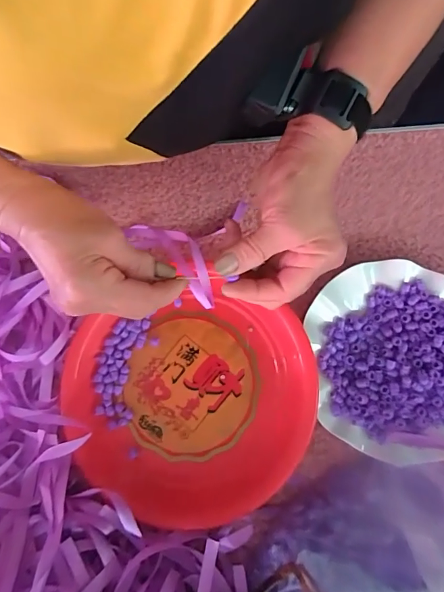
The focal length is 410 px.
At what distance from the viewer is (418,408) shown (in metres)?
0.387

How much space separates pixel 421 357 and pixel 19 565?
0.377 m

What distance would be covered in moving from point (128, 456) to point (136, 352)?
0.095 m

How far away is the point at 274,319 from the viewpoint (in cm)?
40.0

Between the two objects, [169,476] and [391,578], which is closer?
[391,578]

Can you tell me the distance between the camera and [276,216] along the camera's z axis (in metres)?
0.285

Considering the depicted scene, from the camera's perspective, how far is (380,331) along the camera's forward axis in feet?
1.336

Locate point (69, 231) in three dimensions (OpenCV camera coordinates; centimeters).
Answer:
(-10.0, -4.2, 26.4)

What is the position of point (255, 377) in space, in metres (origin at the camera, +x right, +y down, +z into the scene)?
(0.032, 0.079, 0.405)

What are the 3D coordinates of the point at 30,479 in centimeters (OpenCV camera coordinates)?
(-16.2, 15.4, 36.0)

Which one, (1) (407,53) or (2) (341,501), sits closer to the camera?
(1) (407,53)

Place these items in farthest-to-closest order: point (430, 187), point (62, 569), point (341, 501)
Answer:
1. point (430, 187)
2. point (341, 501)
3. point (62, 569)

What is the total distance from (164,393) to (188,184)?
0.735 ft

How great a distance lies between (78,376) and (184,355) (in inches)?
4.00

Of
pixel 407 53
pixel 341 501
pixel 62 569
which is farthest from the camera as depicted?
pixel 341 501

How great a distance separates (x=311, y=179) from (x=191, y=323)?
0.644 feet

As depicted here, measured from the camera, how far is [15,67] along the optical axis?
180 mm

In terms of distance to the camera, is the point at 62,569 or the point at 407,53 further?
the point at 62,569

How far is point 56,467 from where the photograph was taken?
0.359 m

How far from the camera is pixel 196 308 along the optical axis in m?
0.420

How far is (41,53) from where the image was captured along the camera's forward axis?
179mm

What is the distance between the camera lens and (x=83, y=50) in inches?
7.32

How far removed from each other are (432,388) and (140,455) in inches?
11.03
